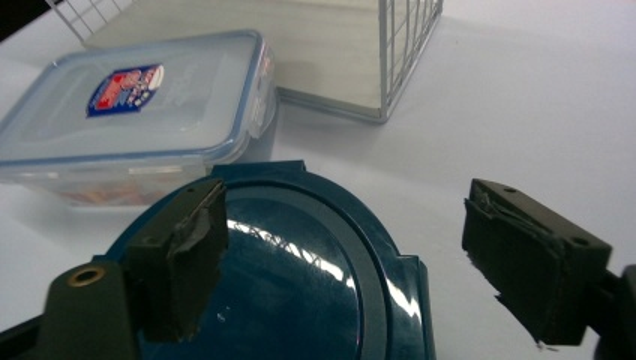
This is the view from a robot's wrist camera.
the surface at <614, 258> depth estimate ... 177 millimetres
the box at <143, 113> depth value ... 208 millimetres
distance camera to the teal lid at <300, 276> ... 132 millimetres
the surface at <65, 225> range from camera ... 263 millimetres
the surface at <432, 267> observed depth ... 192 millimetres
